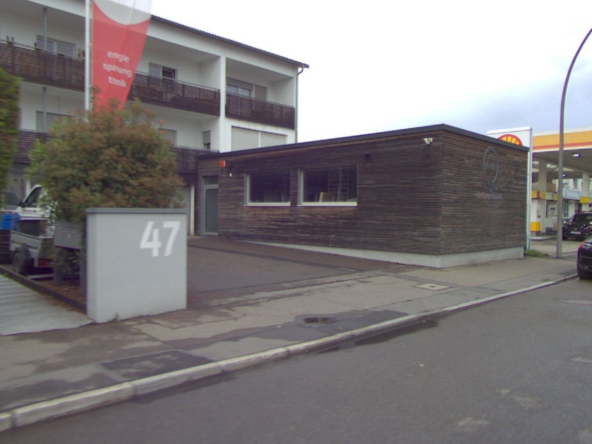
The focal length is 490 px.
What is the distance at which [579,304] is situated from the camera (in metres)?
9.05

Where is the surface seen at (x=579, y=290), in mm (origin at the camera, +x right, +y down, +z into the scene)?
(6292, 1368, 10748)

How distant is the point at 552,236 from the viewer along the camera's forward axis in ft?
103

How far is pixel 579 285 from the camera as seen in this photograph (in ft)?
37.7

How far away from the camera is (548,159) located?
33685 millimetres

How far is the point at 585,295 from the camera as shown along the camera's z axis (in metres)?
10.0

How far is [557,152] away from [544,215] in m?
3.80

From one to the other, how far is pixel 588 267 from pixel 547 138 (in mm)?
16883

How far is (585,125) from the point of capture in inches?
1028

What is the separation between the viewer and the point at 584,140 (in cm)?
2613

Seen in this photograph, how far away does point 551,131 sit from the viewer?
28.0 meters

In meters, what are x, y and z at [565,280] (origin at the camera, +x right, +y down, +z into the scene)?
(7.08, 1.37, 12.63)

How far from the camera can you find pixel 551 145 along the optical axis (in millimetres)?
28031

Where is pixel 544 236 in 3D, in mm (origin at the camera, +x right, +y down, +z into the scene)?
(16474, 831, 31486)
